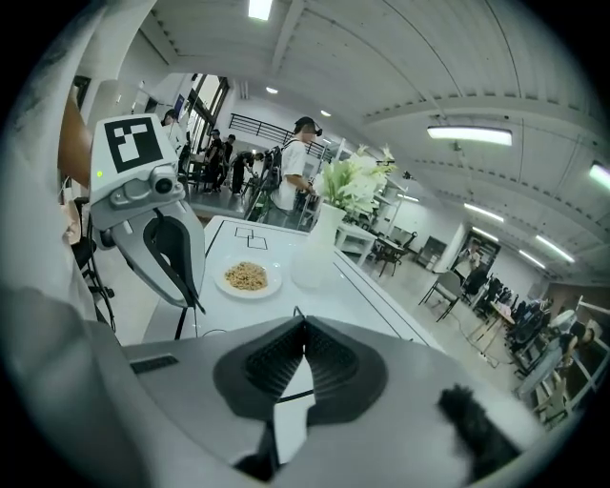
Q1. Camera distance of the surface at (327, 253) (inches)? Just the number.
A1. 12.4

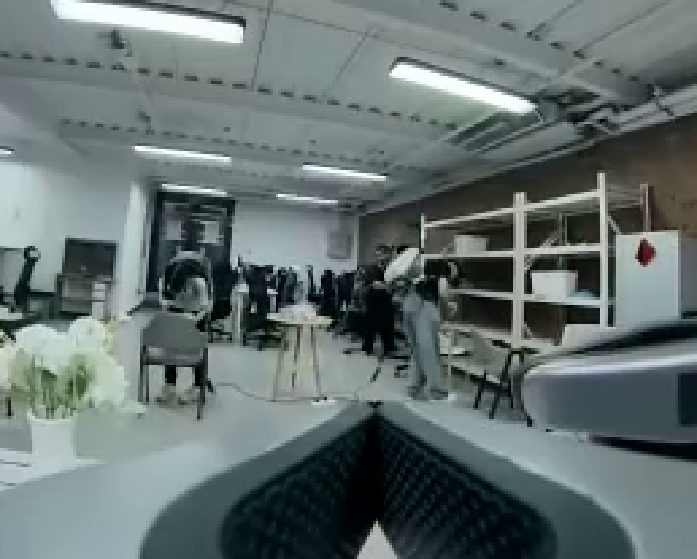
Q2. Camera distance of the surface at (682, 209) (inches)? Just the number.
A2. 105.2

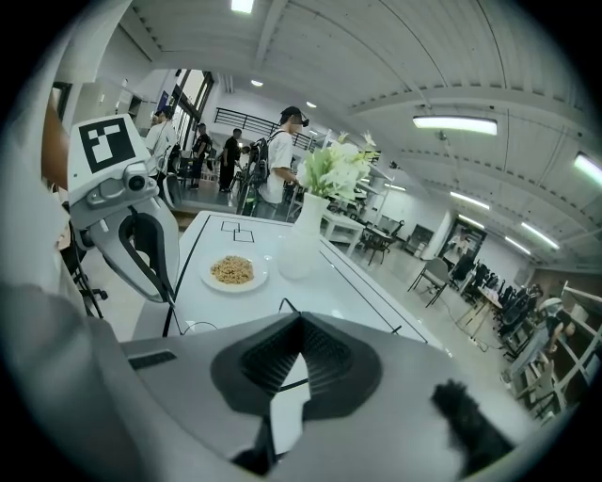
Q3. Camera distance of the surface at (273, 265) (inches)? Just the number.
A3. 14.7

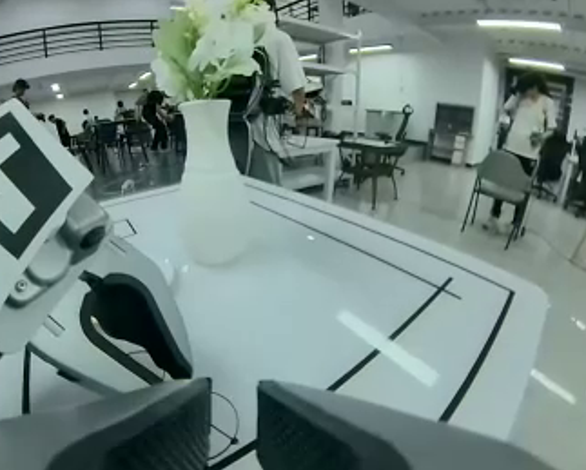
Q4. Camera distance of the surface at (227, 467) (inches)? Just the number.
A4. 5.4

